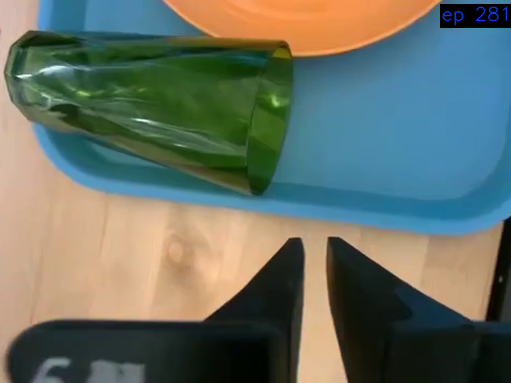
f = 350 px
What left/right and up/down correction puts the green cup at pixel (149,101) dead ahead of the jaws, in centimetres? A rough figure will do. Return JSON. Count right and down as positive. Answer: {"right_cm": -8, "down_cm": -4}
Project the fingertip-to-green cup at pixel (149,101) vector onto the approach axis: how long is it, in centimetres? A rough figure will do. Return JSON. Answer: {"estimate_cm": 10}
